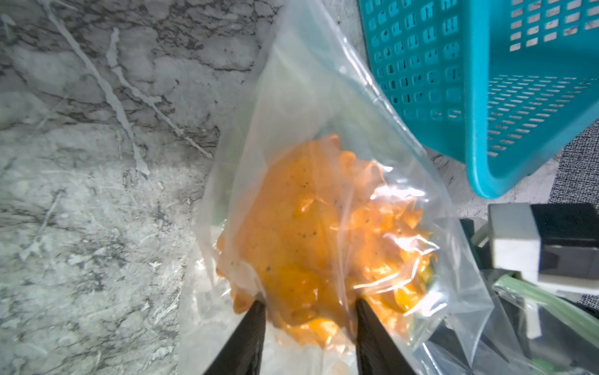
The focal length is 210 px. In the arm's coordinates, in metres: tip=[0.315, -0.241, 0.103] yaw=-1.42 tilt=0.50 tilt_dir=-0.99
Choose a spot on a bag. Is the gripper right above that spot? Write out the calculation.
Bag: pixel (369, 242)
Spot straight below the gripper: (305, 309)
Error right in the image ≈ 0.027 m
Error up in the image ≈ 0.028 m
Image right, in the arm's axes = (cos(yaw), sin(yaw)) = (cos(-1.42), sin(-1.42)) = (0.150, -0.989)
Image up, in the arm's axes = (-sin(yaw), cos(yaw)) = (0.989, 0.150)
Move = error right · image right + error up · image up = 0.027 · (0.150, -0.989) + 0.028 · (0.989, 0.150) = (0.032, -0.023) m
Target = tip + move = (0.315, -0.241) + (0.032, -0.023) = (0.347, -0.264) m
Distance to move = √(0.032² + (-0.023)²) = 0.039 m
Lined up (within 0.02 m)? 0.039 ≥ 0.02, so no
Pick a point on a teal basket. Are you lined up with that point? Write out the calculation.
Teal basket: pixel (485, 71)
Spot straight below the gripper: (305, 309)
Error right in the image ≈ 0.086 m
Error up in the image ≈ 0.097 m
Image right, in the arm's axes = (cos(yaw), sin(yaw)) = (cos(-1.42), sin(-1.42)) = (0.150, -0.989)
Image up, in the arm's axes = (-sin(yaw), cos(yaw)) = (0.989, 0.150)
Move = error right · image right + error up · image up = 0.086 · (0.150, -0.989) + 0.097 · (0.989, 0.150) = (0.109, -0.071) m
Target = tip + move = (0.315, -0.241) + (0.109, -0.071) = (0.424, -0.312) m
Distance to move = √(0.109² + (-0.071)²) = 0.130 m
Lined up (within 0.02 m)? 0.130 ≥ 0.02, so no
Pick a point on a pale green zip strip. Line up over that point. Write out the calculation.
Pale green zip strip: pixel (533, 293)
Spot straight below the gripper: (305, 309)
Error right in the image ≈ 0.159 m
Error up in the image ≈ -0.028 m (measured parallel to the ground, though from here the point appears above the landing spot)
Image right, in the arm's axes = (cos(yaw), sin(yaw)) = (cos(-1.42), sin(-1.42)) = (0.150, -0.989)
Image up, in the arm's axes = (-sin(yaw), cos(yaw)) = (0.989, 0.150)
Move = error right · image right + error up · image up = 0.159 · (0.150, -0.989) + (-0.028) · (0.989, 0.150) = (-0.004, -0.161) m
Target = tip + move = (0.315, -0.241) + (-0.004, -0.161) = (0.311, -0.402) m
Distance to move = √((-0.004)² + (-0.161)²) = 0.161 m
Lined up before the move (within 0.02 m)? 0.161 ≥ 0.02, so no
